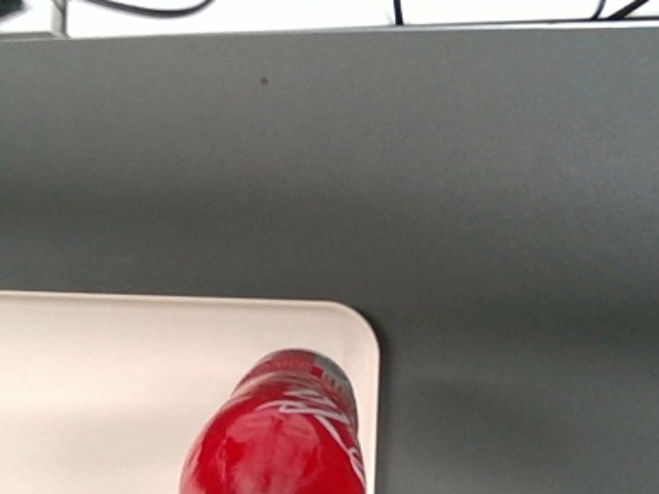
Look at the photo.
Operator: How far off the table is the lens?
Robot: The lens's height over the table is 16.9 inches.
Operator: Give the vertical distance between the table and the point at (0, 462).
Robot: The point at (0, 462) is 0.0 inches above the table.
